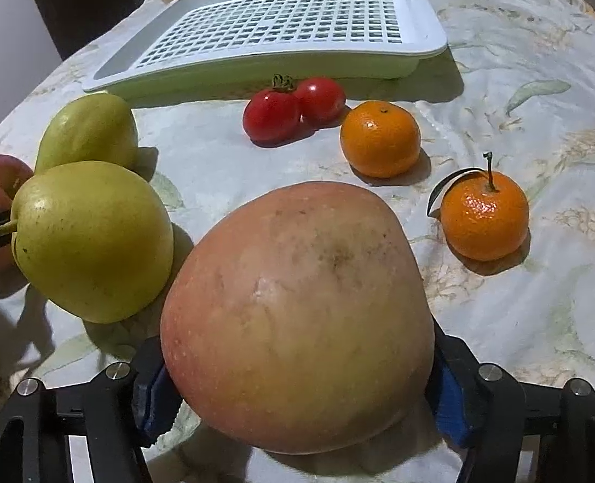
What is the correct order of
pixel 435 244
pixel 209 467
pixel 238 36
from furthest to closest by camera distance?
1. pixel 238 36
2. pixel 435 244
3. pixel 209 467

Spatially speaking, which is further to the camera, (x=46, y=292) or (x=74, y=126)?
(x=74, y=126)

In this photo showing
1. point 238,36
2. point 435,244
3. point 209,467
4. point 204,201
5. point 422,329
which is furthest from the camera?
point 238,36

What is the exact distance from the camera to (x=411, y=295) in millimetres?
66

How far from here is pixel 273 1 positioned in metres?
0.33

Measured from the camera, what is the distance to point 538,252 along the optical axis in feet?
0.39

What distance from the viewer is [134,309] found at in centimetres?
12.5

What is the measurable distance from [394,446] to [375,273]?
6.8 cm

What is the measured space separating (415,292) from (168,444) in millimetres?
102

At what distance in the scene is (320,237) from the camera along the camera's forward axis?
0.07 meters

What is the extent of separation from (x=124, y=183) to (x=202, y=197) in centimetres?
5.7

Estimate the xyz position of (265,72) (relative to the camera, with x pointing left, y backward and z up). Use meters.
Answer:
(0.023, -0.214, 0.118)

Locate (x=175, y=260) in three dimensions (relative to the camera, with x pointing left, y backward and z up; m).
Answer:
(0.058, -0.152, -0.010)

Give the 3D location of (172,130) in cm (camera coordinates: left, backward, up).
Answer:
(8.8, -21.5, 7.6)

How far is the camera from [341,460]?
8.9 cm

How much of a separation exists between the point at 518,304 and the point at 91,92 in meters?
0.34

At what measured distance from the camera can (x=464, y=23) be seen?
0.24m

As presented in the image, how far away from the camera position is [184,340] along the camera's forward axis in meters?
0.07

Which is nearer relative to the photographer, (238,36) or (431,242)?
(431,242)

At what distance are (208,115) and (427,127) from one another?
0.480ft

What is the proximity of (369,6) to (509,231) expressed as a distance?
0.30 metres

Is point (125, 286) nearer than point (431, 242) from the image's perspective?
Yes

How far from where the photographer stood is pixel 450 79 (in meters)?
0.21
